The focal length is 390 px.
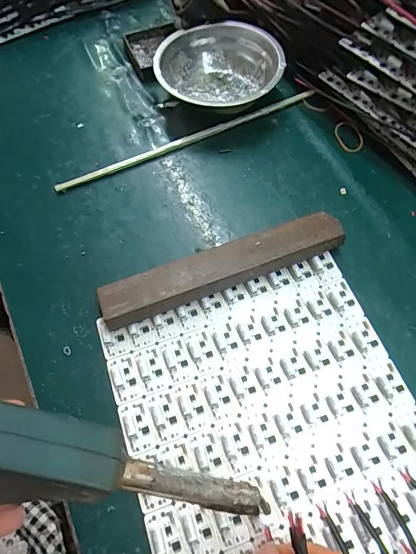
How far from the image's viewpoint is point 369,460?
25.8 centimetres

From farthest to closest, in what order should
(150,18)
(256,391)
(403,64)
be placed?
(150,18) > (403,64) > (256,391)

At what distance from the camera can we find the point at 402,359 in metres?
0.287

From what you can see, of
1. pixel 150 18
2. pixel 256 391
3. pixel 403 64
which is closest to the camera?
pixel 256 391

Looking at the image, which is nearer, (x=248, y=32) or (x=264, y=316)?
(x=264, y=316)

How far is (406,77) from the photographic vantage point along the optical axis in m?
0.332

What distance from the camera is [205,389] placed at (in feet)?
0.919

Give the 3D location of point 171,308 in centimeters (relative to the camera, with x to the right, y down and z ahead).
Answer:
(-2.8, 2.4, 29.9)

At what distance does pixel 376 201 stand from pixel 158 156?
0.210m

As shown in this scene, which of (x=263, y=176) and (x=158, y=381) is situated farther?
(x=263, y=176)

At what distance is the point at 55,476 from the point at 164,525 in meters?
0.119

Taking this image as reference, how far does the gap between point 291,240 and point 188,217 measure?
0.096 m

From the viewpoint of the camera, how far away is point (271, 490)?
0.250 meters

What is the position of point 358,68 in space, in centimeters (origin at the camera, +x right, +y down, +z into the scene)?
(13.9, -19.3, 36.0)

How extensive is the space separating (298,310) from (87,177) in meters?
0.229

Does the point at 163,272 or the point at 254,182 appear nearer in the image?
the point at 163,272

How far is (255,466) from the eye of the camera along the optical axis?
0.258 meters

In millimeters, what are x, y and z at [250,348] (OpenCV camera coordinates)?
(32, 54, 294)

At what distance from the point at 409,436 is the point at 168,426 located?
16.3 centimetres

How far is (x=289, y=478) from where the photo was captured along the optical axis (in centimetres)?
25.4

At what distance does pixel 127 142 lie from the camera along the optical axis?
390mm

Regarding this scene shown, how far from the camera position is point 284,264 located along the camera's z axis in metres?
0.312
